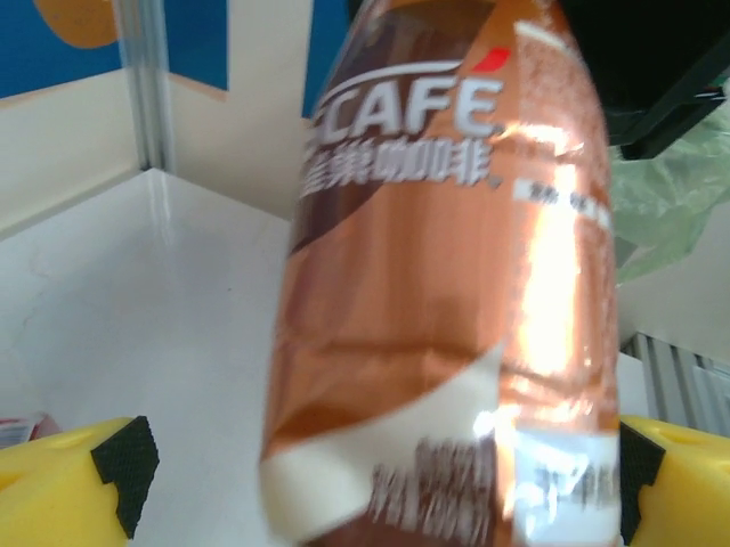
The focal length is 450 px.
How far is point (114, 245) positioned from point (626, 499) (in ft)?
1.79

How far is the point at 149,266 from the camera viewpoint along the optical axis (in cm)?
49.5

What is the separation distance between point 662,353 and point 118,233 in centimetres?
66.7

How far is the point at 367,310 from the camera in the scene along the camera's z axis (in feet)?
0.21

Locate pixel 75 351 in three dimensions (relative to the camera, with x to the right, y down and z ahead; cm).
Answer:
(-25.7, 7.0, 39.4)

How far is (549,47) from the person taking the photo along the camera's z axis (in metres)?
0.07

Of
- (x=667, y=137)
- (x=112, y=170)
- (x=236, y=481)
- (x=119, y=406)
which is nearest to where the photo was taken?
(x=667, y=137)

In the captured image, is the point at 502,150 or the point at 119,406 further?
the point at 119,406

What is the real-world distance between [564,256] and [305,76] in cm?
54.3

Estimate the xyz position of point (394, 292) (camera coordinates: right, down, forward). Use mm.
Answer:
(4, 3, 64)

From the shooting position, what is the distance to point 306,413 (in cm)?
6.4

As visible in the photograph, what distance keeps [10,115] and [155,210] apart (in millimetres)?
172

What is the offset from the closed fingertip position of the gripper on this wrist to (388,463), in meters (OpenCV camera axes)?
(0.001, -0.010, -0.036)

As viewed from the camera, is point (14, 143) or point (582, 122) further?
point (14, 143)

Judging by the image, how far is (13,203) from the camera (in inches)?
20.32

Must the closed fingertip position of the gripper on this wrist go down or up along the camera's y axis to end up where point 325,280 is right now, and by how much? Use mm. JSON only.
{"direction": "up", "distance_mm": 34}

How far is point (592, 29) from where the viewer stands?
0.408 feet

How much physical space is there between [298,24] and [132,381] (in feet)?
1.38

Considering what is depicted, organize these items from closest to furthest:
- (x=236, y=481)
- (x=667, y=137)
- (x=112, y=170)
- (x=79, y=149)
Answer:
1. (x=667, y=137)
2. (x=236, y=481)
3. (x=79, y=149)
4. (x=112, y=170)

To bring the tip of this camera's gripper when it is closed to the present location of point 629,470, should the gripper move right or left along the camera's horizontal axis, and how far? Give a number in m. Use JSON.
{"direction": "right", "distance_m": 0.047}

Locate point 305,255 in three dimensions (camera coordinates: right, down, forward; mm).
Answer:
(-10, -3, 72)

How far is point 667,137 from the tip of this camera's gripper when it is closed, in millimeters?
123

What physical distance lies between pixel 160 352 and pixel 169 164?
0.39 m

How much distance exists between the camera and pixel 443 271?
0.06m

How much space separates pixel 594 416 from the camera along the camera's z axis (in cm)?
6.4

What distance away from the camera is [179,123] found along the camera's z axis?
2.151ft

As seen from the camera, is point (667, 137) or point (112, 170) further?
point (112, 170)
